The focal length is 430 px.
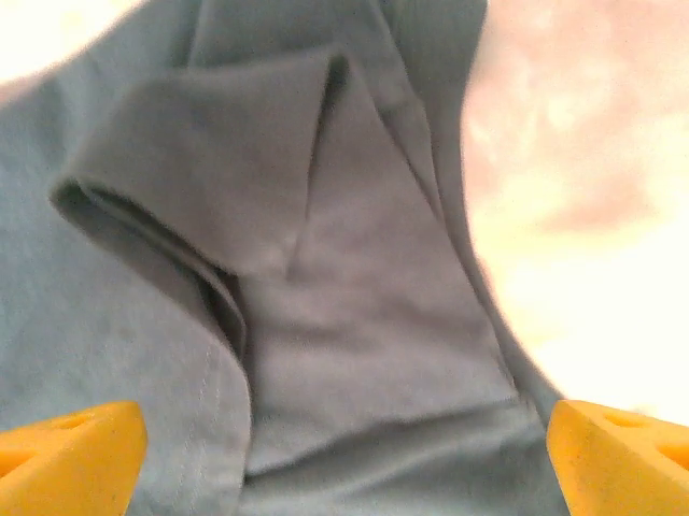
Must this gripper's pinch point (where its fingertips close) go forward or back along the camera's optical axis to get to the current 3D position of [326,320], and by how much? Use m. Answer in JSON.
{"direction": "forward", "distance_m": 0.055}

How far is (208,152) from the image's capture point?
0.423 feet

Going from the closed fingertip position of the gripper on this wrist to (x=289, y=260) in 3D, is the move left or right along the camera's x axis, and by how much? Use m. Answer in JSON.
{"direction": "left", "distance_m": 0.020}

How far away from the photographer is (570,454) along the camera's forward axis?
8.6 cm

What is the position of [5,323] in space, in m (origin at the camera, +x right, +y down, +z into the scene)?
(-0.131, 0.023, 0.161)

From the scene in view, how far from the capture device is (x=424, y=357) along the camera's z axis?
0.478 ft

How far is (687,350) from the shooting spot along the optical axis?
0.136m

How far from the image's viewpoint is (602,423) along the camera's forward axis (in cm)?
7.8

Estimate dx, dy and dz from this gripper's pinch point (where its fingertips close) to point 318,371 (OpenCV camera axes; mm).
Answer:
(-10, 3, 57)

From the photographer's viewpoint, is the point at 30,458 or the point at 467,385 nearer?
the point at 30,458

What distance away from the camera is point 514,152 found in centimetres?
13.6

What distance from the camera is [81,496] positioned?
2.86 inches

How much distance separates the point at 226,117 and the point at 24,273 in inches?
4.06

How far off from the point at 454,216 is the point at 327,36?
0.238 feet

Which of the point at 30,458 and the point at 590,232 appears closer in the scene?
the point at 30,458

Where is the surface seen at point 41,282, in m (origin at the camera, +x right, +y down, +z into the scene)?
(-0.115, 0.007, 0.159)

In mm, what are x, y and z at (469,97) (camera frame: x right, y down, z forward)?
(40, -53, 135)

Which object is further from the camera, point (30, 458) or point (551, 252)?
point (551, 252)

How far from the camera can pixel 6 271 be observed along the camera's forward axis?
0.525 feet

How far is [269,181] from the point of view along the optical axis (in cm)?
13.8

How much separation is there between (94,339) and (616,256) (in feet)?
0.604

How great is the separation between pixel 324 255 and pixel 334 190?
0.022 m

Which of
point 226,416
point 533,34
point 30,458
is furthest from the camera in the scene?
point 226,416

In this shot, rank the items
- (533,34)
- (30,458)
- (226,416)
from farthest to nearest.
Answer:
(226,416)
(533,34)
(30,458)

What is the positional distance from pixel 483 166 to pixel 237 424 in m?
0.124

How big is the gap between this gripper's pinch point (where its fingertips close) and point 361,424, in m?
0.062
